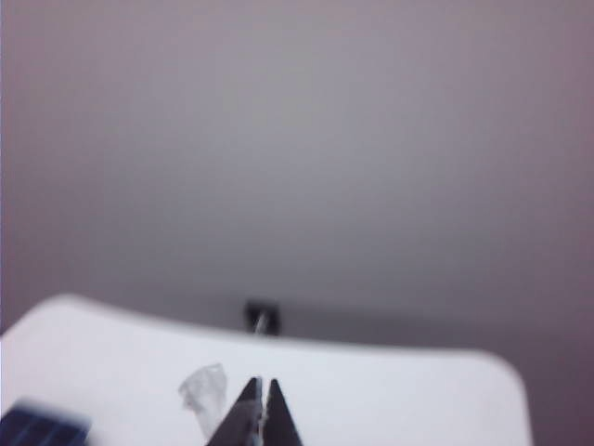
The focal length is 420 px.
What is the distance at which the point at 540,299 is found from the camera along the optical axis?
83.6 centimetres

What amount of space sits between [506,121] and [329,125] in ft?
0.983

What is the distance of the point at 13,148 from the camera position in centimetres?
104.4

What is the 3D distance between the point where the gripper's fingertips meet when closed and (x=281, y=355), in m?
0.481

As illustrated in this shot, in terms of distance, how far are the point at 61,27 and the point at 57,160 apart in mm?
321

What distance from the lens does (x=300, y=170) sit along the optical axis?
85.3cm

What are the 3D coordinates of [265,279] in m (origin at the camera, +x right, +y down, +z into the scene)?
(-0.089, 0.141, 1.034)

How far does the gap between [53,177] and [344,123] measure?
0.761 metres

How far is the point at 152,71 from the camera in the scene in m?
0.839

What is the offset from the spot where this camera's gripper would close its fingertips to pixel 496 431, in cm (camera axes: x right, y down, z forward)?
(21.0, 18.0, 34.4)

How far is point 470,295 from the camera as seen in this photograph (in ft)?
2.888

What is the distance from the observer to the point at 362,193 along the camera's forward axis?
32.97 inches

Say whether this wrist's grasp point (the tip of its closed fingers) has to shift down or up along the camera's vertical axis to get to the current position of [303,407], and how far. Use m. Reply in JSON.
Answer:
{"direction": "down", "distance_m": 0.176}

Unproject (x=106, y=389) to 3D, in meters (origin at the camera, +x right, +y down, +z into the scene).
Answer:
(-0.249, 0.214, 0.540)

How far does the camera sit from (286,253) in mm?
974

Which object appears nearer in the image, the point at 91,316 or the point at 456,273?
the point at 91,316

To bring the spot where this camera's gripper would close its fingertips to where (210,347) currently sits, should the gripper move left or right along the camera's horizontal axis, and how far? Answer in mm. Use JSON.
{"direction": "left", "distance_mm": 118}

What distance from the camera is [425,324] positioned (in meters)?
0.956

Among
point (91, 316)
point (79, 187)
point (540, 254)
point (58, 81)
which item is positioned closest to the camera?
point (91, 316)

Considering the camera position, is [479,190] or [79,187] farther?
[79,187]

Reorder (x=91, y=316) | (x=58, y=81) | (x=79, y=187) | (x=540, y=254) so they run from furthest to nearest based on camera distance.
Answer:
(x=79, y=187)
(x=58, y=81)
(x=540, y=254)
(x=91, y=316)

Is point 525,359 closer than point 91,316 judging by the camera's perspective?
No

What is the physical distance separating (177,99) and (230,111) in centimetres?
11.6

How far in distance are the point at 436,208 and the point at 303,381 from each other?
44.4 centimetres

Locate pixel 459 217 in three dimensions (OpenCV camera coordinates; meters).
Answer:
(0.298, -0.007, 0.801)

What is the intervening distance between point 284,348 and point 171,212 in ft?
1.857

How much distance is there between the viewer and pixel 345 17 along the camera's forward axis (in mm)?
693
